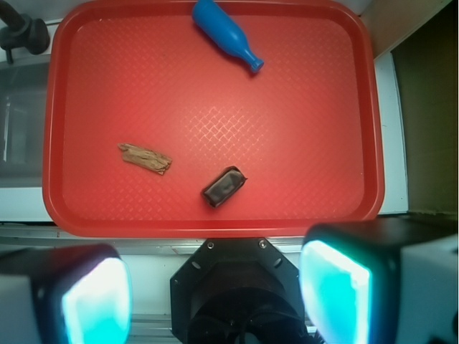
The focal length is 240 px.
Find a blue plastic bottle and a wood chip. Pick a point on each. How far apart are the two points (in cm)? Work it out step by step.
Blue plastic bottle: at (209, 17), depth ≈ 27.1 cm
Wood chip: at (148, 159), depth ≈ 27.3 cm
Gap in the image plane ≈ 18.2 cm
Depth gap = 27.3 - 27.1 = 0.2 cm
Straight-line distance = sqrt(gap in the image plane^2 + depth gap^2) = sqrt(18.2^2 + 0.2^2) = 18.2 cm
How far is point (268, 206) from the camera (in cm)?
27.9
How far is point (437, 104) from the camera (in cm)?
24.5
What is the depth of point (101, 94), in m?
0.281
